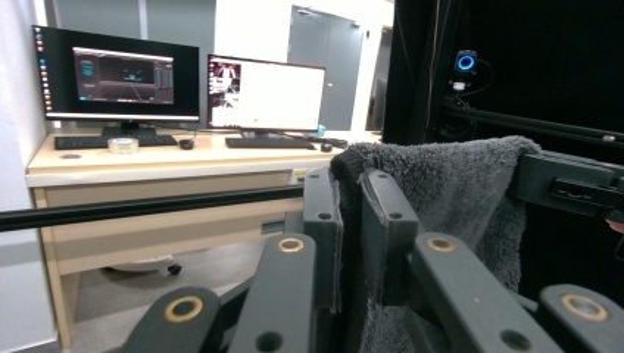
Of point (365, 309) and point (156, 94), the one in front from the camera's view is point (365, 309).
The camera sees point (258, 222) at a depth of 1.51 metres.
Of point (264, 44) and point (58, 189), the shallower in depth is point (58, 189).
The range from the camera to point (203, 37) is 1.68 metres.
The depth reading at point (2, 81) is 0.91 metres.
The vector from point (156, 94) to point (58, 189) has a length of 0.60 metres.
